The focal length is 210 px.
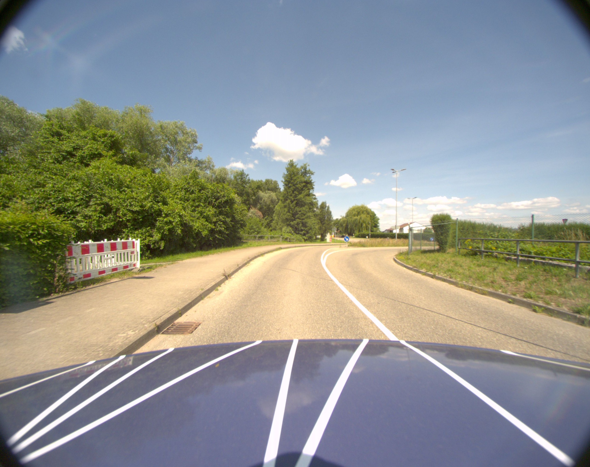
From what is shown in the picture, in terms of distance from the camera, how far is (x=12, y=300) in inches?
151

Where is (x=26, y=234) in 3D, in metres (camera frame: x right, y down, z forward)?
(-5.32, -0.02, 4.09)

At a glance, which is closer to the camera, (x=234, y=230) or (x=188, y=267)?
(x=188, y=267)

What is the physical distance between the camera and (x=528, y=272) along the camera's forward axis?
6550 millimetres

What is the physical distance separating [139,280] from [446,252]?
15.5 m

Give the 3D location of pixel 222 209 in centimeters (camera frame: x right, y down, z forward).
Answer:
(-592, -211, 1670)

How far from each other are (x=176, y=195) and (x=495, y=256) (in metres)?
17.8

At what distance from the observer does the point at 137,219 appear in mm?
10522

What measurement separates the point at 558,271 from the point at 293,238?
3057cm

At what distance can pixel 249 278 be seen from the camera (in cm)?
779

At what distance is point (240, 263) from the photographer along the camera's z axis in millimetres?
10655

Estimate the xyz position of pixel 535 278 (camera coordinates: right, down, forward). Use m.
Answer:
(6.81, 1.22, 5.89)

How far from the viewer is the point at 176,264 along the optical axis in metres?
9.98

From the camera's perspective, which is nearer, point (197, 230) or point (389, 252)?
point (197, 230)

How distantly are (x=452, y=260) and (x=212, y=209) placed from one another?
51.1 feet

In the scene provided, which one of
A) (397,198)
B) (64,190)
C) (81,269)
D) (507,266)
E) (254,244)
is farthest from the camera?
(397,198)

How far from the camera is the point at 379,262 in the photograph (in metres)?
11.9

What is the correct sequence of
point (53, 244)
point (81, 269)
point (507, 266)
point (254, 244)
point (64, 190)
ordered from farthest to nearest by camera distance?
1. point (254, 244)
2. point (64, 190)
3. point (507, 266)
4. point (81, 269)
5. point (53, 244)

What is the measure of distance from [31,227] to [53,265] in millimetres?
900

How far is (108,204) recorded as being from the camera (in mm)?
9644

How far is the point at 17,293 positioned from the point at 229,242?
16499 millimetres

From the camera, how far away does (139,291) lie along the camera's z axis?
5.38 m

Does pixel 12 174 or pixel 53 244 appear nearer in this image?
pixel 53 244
